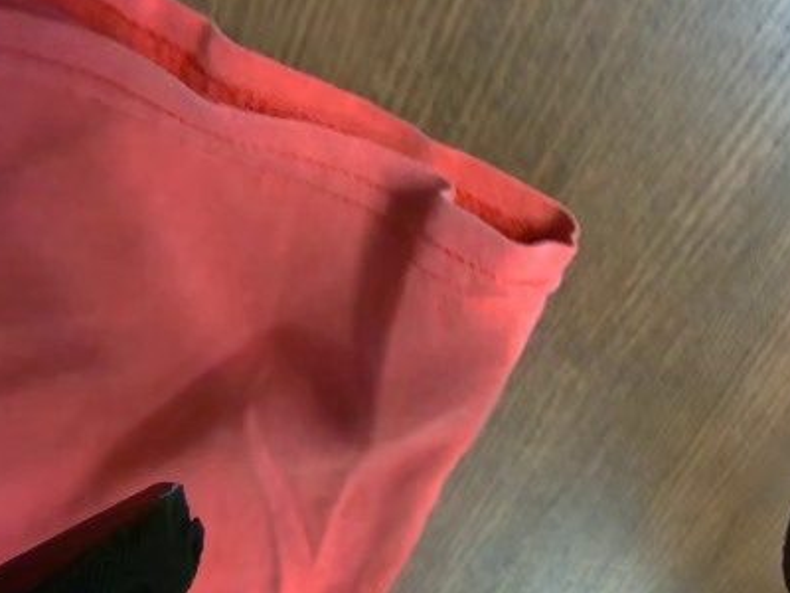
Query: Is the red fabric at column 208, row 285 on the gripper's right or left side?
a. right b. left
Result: b. left
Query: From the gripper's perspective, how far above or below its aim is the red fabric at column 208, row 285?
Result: up 0.3 inches
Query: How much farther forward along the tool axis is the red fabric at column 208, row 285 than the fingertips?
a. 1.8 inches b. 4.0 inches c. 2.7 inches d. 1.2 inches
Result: c. 2.7 inches
